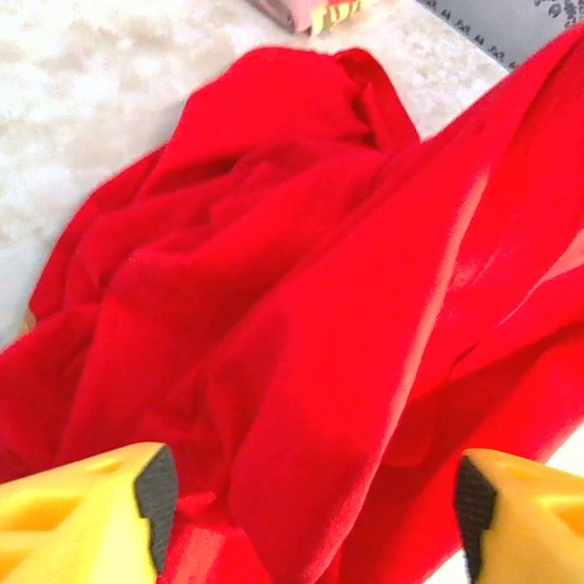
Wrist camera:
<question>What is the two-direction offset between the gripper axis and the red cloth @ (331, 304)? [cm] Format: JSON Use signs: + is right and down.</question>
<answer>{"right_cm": 0.4, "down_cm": -2.3}</answer>
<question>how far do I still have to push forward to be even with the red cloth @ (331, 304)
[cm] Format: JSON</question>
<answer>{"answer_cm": 2.7}</answer>
